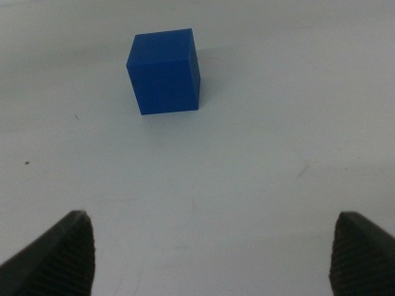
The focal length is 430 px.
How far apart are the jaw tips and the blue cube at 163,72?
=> 9.2 inches
